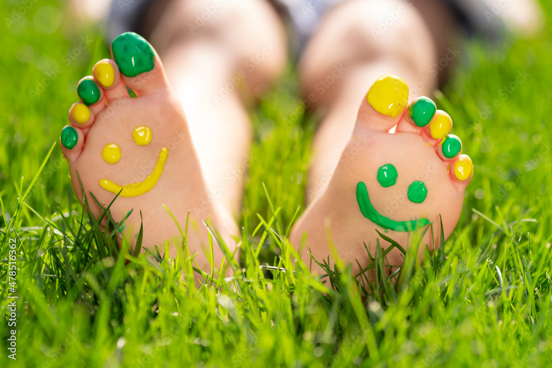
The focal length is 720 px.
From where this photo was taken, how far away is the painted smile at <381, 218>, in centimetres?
Roughly 47.4 cm

